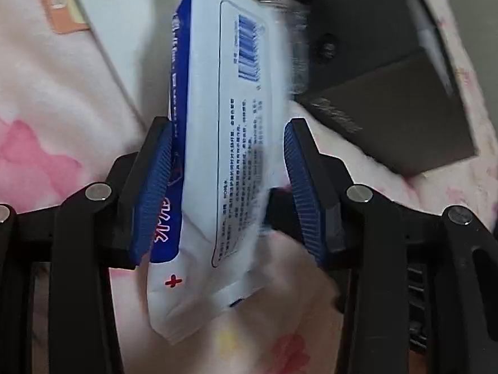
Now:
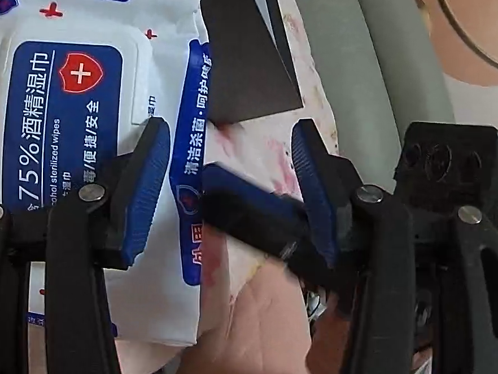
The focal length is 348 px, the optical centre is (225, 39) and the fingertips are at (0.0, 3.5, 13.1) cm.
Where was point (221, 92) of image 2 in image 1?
[409, 148]
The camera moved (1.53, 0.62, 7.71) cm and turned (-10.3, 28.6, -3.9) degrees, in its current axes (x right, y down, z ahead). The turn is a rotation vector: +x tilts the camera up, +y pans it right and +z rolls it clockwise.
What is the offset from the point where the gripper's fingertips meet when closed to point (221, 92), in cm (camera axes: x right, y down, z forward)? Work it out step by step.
In image 1: (409, 148)
Lens distortion: too large to triangulate
Depth by eye ~ 32.0 cm
Right of the camera = (x - centre x) * depth / focal length = (221 - 225) * 32.0 / 348 = -0.4 cm
Down from the camera = (y - centre y) * depth / focal length = (92 - 39) * 32.0 / 348 = 4.9 cm
From the fingertips = (right, down, depth) - fingertips = (-0.4, 4.9, 32.0) - (0.0, 3.5, 13.1) = (-0.4, 1.4, 18.9) cm
Is that point where the fingertips would close? no
